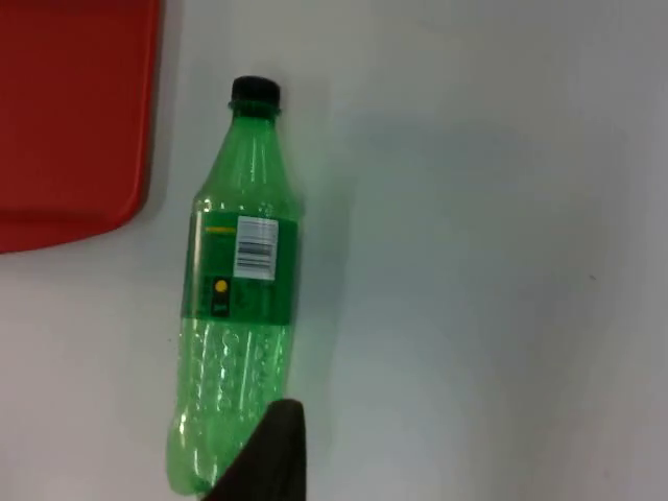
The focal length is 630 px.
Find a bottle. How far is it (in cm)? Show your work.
Pixel: (235, 339)
Endpoints: (185, 282), (292, 293)
Size in pixels = √((292 - 185)² + (293 - 282)²) = 108 px
Real size ≈ 6.1 cm
Depth = focal length × real size / size in pixels = 630 × 6.1 / 108 = 35.6 cm
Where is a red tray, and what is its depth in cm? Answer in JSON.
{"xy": [77, 57], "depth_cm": 44.3}
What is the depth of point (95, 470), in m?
0.41
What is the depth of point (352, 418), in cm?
39.1
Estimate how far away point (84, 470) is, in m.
0.41
